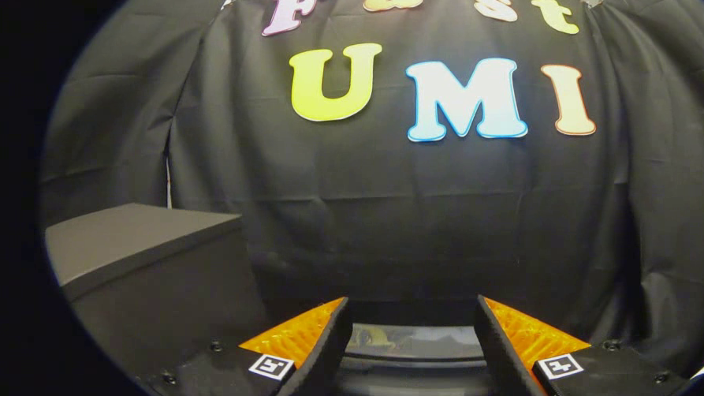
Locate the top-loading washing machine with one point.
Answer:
[412, 388]

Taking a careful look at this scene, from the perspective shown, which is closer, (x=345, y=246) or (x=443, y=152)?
(x=443, y=152)

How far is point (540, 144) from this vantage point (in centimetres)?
58.3

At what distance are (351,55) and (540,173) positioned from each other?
2.451 ft

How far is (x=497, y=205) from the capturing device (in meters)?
0.64

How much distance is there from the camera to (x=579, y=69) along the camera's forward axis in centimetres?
51.4

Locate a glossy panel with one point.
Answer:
[412, 341]

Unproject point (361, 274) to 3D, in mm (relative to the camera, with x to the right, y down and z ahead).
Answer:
(21, 278, 787)

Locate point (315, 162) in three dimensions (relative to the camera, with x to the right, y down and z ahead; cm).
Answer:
(-11.7, -12.4, 79.8)

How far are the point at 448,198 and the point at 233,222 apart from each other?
0.58 m

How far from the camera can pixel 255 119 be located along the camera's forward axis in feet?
2.64

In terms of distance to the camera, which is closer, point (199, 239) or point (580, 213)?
point (199, 239)

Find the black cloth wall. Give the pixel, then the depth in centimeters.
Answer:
(421,222), 71.8 centimeters

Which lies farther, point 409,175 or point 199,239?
point 409,175

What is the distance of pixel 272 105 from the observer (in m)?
0.80

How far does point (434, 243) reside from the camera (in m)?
0.71

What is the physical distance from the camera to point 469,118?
0.65 metres

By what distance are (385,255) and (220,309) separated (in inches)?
23.03

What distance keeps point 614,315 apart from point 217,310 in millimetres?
1073

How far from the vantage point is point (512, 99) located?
0.60 metres
